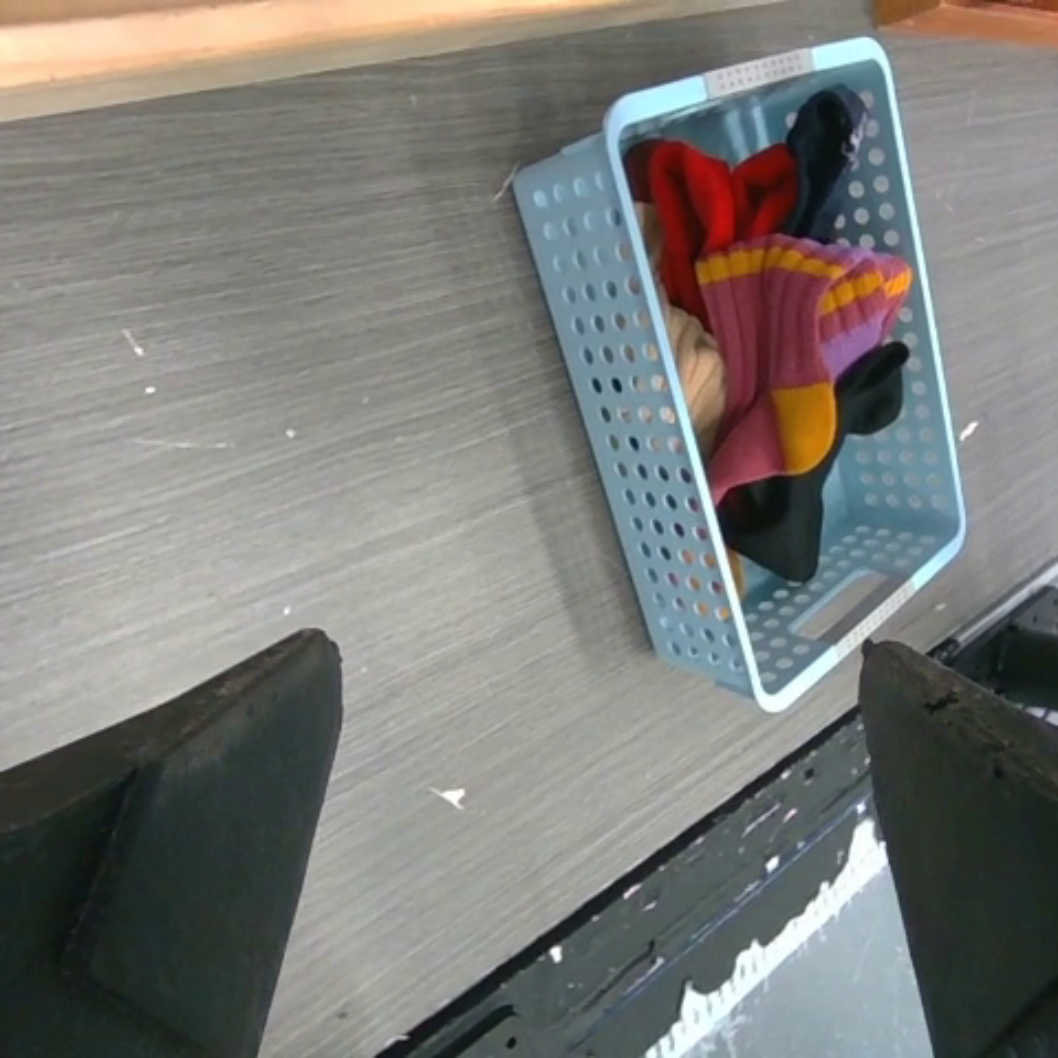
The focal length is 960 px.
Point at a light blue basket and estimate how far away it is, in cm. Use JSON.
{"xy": [889, 519], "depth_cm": 61.3}
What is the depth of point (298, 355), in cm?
38.9
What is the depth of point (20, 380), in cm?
32.6
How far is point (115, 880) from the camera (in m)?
0.082
